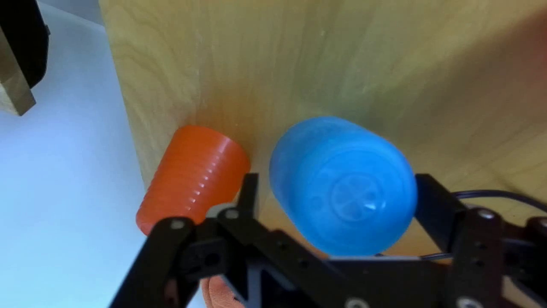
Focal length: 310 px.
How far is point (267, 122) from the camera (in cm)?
24.1
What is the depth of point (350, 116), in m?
0.214
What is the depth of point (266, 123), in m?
0.242
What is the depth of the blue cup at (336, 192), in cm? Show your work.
Real span ≈ 6.0 cm
Edge pixels: (306, 239), (375, 135)
Span in the image = √((375 - 306)² + (239 - 135)²) = 125 px
Depth = focal length · real span / span in the image = 310 · 6.0 / 125 = 14.9 cm
